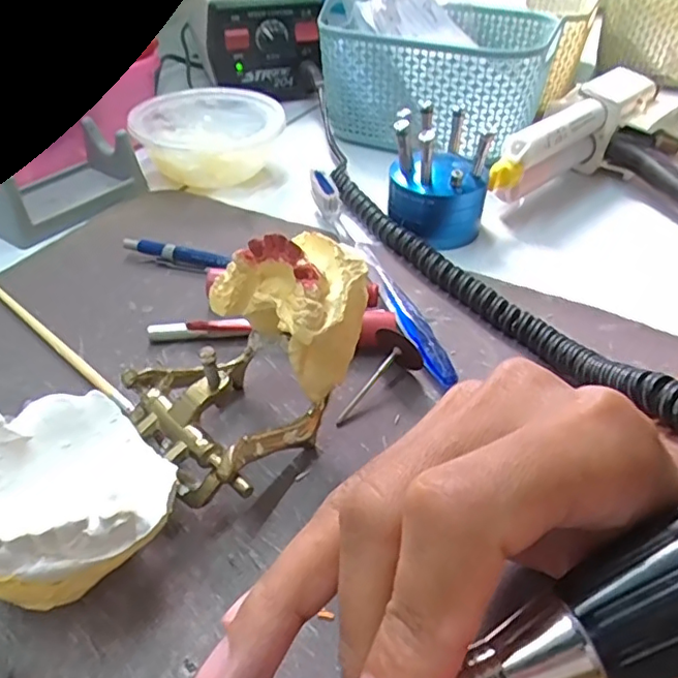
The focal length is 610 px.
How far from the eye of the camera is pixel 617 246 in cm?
45.5

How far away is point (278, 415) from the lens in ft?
0.86

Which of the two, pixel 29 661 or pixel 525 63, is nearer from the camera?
pixel 29 661

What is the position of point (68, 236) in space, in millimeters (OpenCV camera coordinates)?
(-163, -62, 371)

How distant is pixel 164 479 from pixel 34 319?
0.521ft

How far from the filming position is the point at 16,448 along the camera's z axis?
20.1cm

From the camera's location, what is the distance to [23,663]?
185mm

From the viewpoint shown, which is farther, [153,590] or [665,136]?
[665,136]

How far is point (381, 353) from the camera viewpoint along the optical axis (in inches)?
11.22

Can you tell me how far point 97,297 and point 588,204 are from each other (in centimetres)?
34.5

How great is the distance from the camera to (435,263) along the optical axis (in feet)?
1.09

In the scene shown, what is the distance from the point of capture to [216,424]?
0.847ft

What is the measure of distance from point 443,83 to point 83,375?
0.30m

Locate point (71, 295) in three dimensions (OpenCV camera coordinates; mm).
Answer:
(-142, -23, 325)

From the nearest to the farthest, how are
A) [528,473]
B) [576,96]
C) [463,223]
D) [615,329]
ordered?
1. [528,473]
2. [615,329]
3. [463,223]
4. [576,96]

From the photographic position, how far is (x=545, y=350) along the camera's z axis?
28.4 centimetres

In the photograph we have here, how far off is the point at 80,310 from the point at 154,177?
0.15 meters

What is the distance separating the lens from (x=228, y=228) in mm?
381

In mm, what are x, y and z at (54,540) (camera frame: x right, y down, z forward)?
(-79, 56, 170)

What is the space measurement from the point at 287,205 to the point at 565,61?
0.26 m

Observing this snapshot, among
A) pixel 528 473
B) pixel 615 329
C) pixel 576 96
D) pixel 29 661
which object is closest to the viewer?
pixel 528 473

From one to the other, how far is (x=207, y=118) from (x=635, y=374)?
0.33m

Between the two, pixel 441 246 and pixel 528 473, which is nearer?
pixel 528 473
